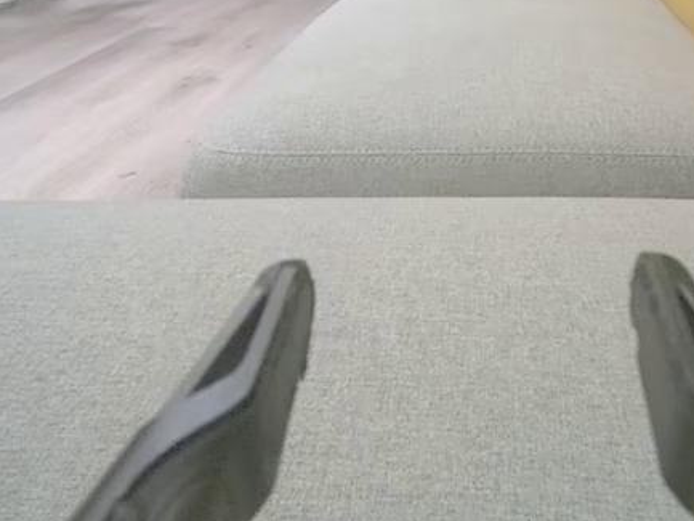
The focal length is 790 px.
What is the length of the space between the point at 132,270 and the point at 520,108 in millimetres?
419

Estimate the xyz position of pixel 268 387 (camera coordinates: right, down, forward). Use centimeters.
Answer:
(-0.9, 1.4, 9.3)

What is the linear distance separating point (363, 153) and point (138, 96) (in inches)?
61.38

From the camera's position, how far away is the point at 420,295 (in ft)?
1.196

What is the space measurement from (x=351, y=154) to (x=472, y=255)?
0.320 m

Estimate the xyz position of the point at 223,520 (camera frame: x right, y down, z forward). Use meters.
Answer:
(-0.012, 0.026, 0.084)

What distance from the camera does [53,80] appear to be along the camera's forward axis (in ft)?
7.637

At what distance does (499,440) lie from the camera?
276 millimetres

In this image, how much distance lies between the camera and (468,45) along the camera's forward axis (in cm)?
85.6

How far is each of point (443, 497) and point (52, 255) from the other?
277mm

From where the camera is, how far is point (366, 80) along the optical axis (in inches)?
30.71

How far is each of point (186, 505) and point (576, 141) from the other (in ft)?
2.095

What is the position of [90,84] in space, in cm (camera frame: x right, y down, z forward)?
(-69.7, -48.8, 227.2)

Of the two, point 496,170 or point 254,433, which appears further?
point 496,170

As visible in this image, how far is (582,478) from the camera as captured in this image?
0.257 metres

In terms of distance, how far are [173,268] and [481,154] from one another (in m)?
0.343

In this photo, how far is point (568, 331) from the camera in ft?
1.076

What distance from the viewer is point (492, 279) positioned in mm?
375

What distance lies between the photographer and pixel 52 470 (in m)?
0.289
